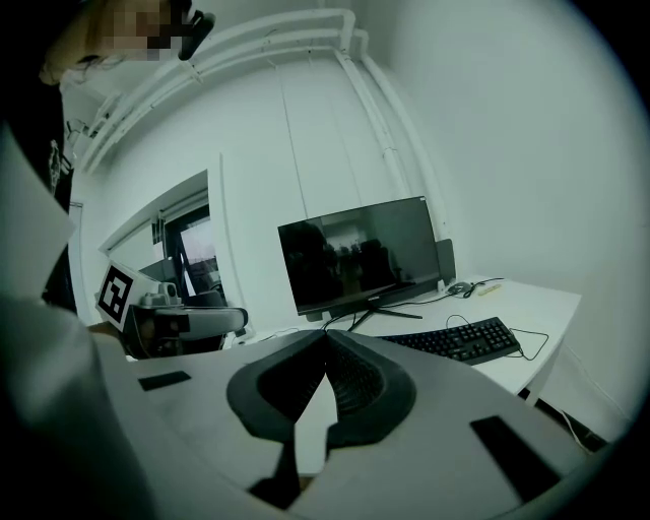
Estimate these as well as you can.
Query: Find the depth of the keyboard seen at (457, 338).
A: 217 mm
B: 442 mm
C: 630 mm
D: 310 mm
Result: D
Query: i need the depth for the spot at pixel (438, 152)
A: 731 mm
B: 1061 mm
Result: A
Query: Compare the depth of the spot at pixel (326, 265) and the spot at pixel (264, 177). Which is farther?
A: the spot at pixel (326, 265)
B: the spot at pixel (264, 177)
Result: B
Query: Which has the lower depth value, the spot at pixel (248, 257) or the spot at pixel (424, 348)?
A: the spot at pixel (248, 257)
B: the spot at pixel (424, 348)
Result: B
Query: What's the length of the vector from the spot at pixel (248, 257) to the keyboard seen at (457, 338)?
A: 2061 mm
B: 963 mm
Result: B
Query: What's the z-distance of the spot at pixel (417, 236) from the camera?
A: 569 mm
B: 180 mm
C: 101 mm
D: 320 mm
Result: A
Query: Tell me the distance from the camera to the spot at pixel (283, 175).
A: 810 mm
B: 1189 mm
Result: A
